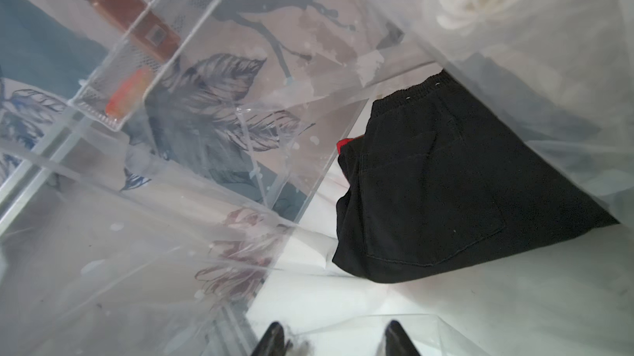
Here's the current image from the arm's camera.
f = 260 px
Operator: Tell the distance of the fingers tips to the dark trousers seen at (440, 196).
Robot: 0.245 meters from the fingertips.
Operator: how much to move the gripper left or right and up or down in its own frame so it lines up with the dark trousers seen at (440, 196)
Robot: You'd move 0.124 meters right and 0.059 meters down.
